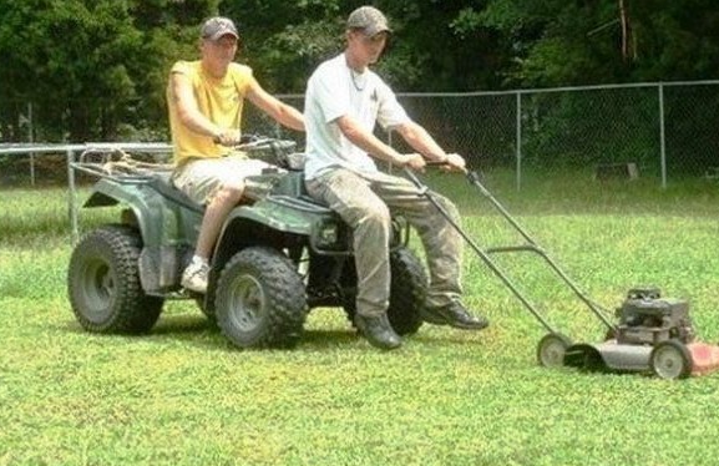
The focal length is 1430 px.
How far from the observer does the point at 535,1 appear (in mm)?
23167

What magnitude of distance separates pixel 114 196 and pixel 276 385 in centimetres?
184

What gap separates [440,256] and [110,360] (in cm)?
145

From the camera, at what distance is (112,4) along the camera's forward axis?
2225 cm

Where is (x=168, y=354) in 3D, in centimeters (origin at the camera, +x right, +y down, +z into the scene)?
(-77, 49, 575)

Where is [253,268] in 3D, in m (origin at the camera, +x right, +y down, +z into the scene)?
(-0.42, 0.14, 5.71)

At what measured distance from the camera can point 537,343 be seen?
5658 mm

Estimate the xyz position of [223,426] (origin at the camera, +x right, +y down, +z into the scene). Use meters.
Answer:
(-0.39, 0.56, 4.11)

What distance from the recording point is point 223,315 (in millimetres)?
5852

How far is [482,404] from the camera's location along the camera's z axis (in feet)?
14.4

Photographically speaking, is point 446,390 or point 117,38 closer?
point 446,390

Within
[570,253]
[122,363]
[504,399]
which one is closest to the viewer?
[504,399]

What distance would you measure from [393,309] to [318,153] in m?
0.80

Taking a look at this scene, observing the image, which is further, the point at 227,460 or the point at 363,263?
the point at 363,263

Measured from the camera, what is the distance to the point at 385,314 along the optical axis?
5784 mm

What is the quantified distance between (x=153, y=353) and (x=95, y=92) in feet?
56.6

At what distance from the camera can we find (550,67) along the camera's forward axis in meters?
22.4

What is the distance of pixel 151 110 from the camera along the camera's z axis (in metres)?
22.9

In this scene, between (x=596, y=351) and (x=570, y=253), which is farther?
(x=570, y=253)

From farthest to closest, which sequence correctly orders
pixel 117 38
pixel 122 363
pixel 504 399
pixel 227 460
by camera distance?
pixel 117 38 → pixel 122 363 → pixel 504 399 → pixel 227 460

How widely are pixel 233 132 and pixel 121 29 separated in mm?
16871

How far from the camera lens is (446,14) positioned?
25809 mm

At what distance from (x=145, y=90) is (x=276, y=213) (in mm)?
17515
